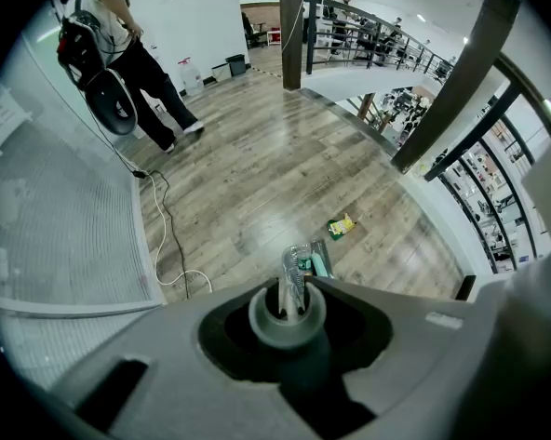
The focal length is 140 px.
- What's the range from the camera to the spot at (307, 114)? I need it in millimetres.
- 1052 mm
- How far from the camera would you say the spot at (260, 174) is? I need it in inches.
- 35.4 in
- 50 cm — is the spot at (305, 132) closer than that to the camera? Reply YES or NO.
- NO
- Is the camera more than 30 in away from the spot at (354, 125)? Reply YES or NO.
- YES
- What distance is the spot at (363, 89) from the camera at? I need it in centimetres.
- 160.0 cm
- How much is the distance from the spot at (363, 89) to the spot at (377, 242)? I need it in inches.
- 108.8 in
